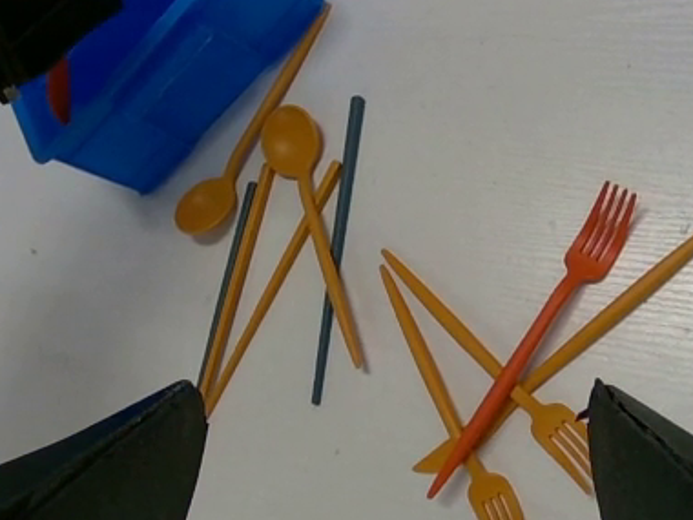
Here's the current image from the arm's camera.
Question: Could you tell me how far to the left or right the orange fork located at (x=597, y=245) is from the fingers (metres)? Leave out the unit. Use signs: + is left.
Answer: -0.089

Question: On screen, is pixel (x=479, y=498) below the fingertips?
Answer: yes

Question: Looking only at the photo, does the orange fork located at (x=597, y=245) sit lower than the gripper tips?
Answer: no

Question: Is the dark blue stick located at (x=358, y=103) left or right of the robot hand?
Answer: left

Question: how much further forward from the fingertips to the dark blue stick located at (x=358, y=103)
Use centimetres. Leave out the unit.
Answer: 29.4

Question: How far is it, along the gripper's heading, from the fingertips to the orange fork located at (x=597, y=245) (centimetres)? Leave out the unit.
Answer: 16.8

